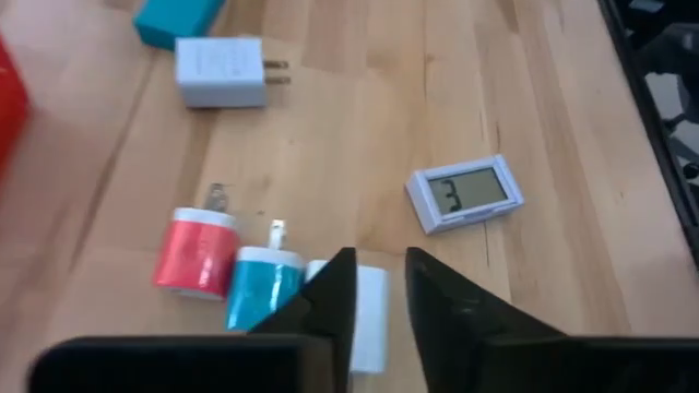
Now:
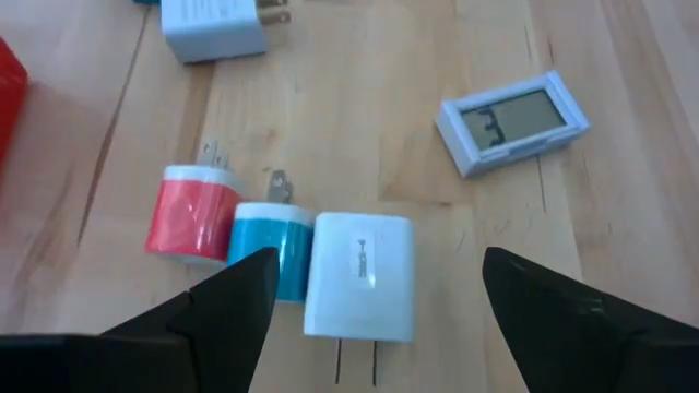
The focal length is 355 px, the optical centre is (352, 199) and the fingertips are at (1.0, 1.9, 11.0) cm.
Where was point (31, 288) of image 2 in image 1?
[19, 311]
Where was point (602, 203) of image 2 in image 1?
[531, 264]
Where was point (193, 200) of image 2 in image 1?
[200, 240]
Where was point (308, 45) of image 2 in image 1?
[304, 104]
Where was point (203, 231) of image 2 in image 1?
[207, 269]
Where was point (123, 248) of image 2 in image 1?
[119, 278]
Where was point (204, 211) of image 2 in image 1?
[210, 251]
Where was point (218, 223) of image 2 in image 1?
[221, 262]
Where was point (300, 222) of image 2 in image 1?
[295, 266]
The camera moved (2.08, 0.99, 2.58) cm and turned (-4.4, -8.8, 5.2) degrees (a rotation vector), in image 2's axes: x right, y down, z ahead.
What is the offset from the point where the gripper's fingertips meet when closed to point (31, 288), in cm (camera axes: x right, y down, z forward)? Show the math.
Match in image 1: (19, 311)
Lens distortion: small
With the camera's turn undone = (19, 311) rotated by (4.4, 8.8, -5.2) degrees = (123, 294)
Shift in x = 123 - 31 = 92 px
Pixels from centre = 123 - 352 = -229 px
Depth = (focal length * move right - pixels from centre * move ahead) / shift = (355 * 2.08 - (-229) * 2.58) / 92 = (738.4 - (-590.82)) / 92 = 1329.22 / 92 = 14.4 cm
Right of the camera ≈ -13.2 cm
Down from the camera ≈ 3.7 cm
Offset = (right, down, depth) - fingertips = (-13.2, 3.7, 14.4) - (1.0, 1.9, 11.0) = (-14.2, 1.8, 3.4) cm
If I closed now, would that point be between the fingertips? no
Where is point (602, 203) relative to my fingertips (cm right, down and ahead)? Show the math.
Match in image 1: (531, 264)
Lens distortion: small
With the camera's turn undone = (531, 264) rotated by (4.4, 8.8, -5.2) degrees = (608, 221)
Shift in y = 221 - 203 = 18 px
Pixels from centre = 221 - 199 = 22 px
Depth = (focal length * move down - pixels from centre * move ahead) / shift = (355 * 0.99 - 22 * 2.58) / 18 = (351.45 - 56.76) / 18 = 294.69 / 18 = 16.4 cm
Right of the camera = (x - centre x) * depth / focal length = (602 - 352) * 16.4 / 355 = 11.5 cm
Down from the camera = (y - centre y) * depth / focal length = (203 - 199) * 16.4 / 355 = 0.2 cm
Offset = (right, down, depth) - fingertips = (11.5, 0.2, 16.4) - (1.0, 1.9, 11.0) = (10.5, -1.7, 5.4) cm
If I closed now, would that point be between the fingertips? no
